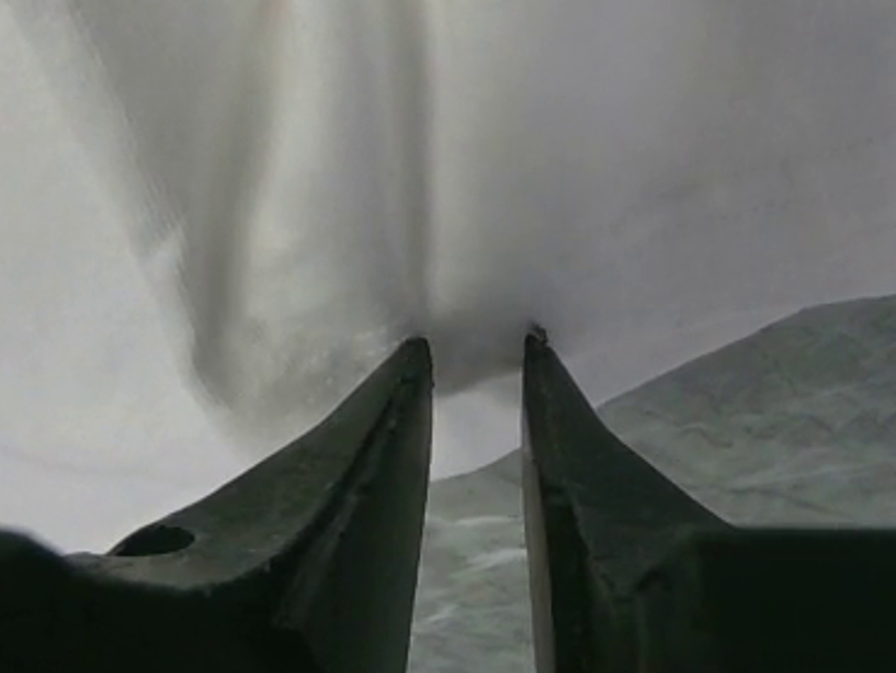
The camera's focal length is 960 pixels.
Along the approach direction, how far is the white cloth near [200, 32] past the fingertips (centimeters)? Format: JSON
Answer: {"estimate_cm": 1.3}
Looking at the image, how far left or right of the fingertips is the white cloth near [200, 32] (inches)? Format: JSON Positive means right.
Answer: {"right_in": -1.3}
